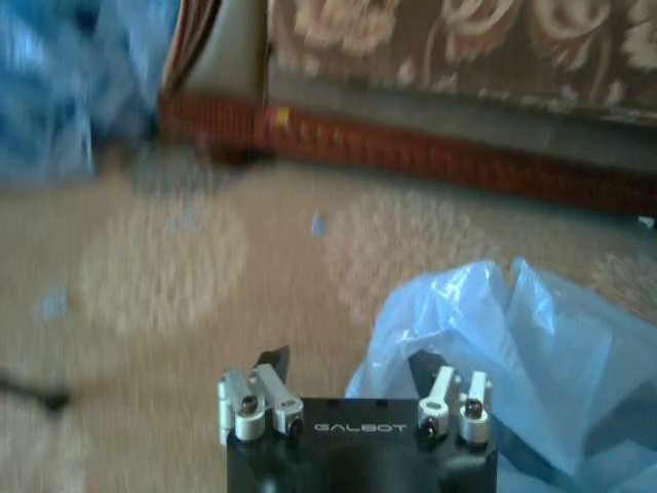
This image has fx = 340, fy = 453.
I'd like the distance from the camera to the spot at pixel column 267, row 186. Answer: 88.6 centimetres
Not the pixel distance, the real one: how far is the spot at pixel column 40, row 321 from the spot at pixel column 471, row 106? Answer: 88.7 centimetres
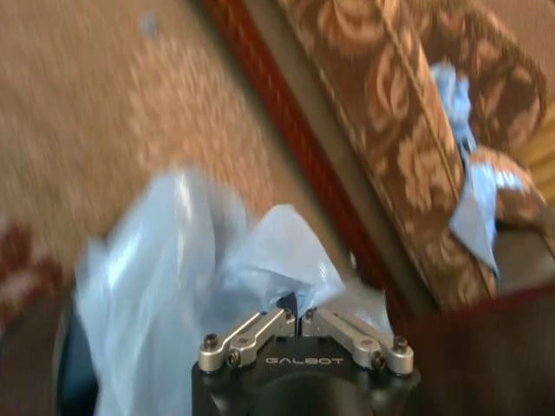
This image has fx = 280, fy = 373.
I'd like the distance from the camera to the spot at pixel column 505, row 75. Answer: 124.0 centimetres
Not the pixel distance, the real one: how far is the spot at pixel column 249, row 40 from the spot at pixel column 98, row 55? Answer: 34.9 centimetres
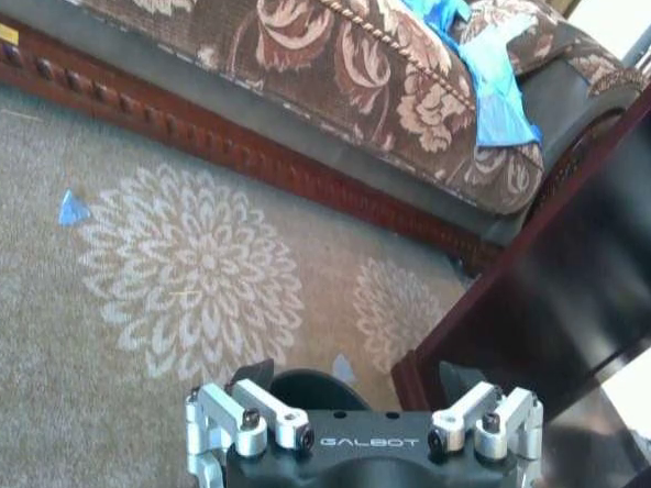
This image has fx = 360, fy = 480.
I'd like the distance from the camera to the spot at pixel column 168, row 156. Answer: 85.7 centimetres
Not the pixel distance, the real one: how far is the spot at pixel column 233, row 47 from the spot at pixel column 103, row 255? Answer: 35.3 centimetres
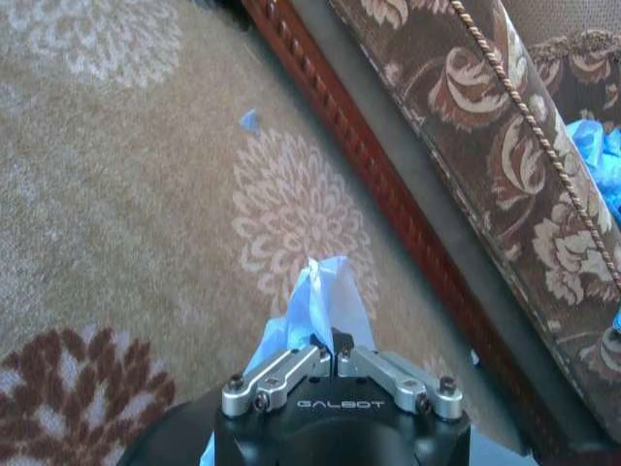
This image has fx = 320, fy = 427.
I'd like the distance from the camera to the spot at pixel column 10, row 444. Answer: 30.5 centimetres
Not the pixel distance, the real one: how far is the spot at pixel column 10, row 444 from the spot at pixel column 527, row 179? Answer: 82.7 centimetres
